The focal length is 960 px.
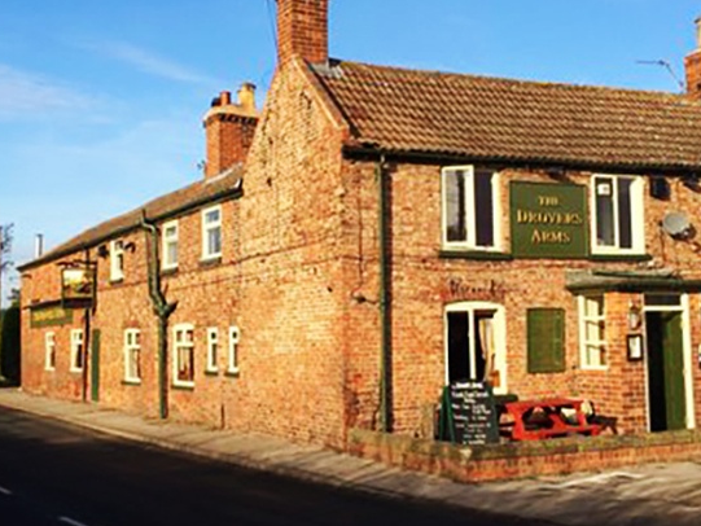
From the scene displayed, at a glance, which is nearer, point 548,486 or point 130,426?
point 548,486

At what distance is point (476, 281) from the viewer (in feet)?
61.1

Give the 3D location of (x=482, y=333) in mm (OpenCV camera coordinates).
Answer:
(2618, 1397, 18882)

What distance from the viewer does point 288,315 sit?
19769 mm

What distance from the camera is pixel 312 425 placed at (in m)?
18.6

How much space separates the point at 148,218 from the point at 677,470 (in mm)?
17937

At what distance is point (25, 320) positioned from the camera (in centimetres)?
4365

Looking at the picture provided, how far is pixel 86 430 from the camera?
81.1 ft

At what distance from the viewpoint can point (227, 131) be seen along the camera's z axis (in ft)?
94.6

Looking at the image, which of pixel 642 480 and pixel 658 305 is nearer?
pixel 642 480

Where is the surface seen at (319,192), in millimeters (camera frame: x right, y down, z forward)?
(-606, -1383, 18716)

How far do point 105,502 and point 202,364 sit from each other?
11313mm

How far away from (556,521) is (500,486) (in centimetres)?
236

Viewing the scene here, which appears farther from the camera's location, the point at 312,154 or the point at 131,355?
the point at 131,355

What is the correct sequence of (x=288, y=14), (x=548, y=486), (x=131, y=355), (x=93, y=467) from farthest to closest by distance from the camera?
(x=131, y=355) → (x=288, y=14) → (x=93, y=467) → (x=548, y=486)

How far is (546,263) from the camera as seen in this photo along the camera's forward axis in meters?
19.2

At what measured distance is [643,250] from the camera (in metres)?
20.1

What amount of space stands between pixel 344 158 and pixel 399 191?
1.32 metres

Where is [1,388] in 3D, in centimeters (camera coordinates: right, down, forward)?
(-1649, 591, 4591)

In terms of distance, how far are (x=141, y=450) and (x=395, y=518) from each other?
9646mm

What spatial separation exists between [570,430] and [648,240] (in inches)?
227

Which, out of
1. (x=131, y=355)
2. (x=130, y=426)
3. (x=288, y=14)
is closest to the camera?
(x=288, y=14)

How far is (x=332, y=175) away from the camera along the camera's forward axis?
18173 millimetres
